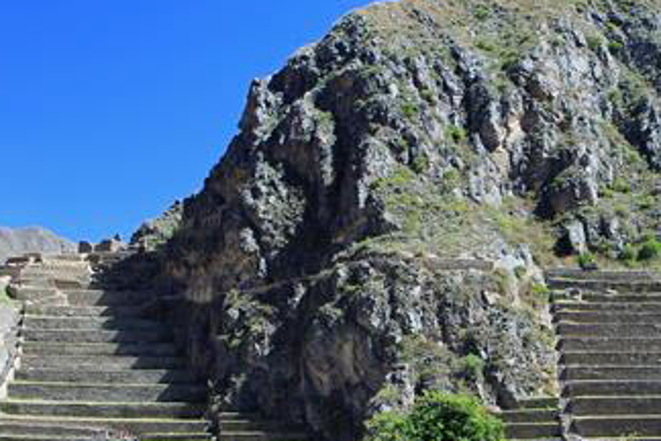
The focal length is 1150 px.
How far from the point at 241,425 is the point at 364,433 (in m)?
10.1

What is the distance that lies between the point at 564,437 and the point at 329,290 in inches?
845

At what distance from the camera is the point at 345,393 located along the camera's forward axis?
7460 cm

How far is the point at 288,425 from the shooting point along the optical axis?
7682cm

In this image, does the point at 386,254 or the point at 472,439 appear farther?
the point at 386,254

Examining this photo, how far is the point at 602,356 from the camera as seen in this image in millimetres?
74006

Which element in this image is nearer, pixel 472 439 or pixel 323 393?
pixel 472 439

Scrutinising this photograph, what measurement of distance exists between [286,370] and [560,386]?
19069mm

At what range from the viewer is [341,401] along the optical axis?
74677mm

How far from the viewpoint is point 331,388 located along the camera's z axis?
248 ft

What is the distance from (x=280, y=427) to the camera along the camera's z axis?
252 feet

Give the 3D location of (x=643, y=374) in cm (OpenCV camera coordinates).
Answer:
(2008, 994, 7175)

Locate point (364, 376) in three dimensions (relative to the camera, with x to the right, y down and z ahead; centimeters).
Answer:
(220, 1006, 7396)

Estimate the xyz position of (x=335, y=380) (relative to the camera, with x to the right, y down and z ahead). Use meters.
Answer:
(0.40, 10.49, 75.41)

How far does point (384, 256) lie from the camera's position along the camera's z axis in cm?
8002

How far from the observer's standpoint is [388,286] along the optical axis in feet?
253

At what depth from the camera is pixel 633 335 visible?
76546 mm

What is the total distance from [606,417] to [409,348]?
13.6 meters

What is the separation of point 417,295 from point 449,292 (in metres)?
2.23

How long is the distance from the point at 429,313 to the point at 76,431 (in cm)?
2414
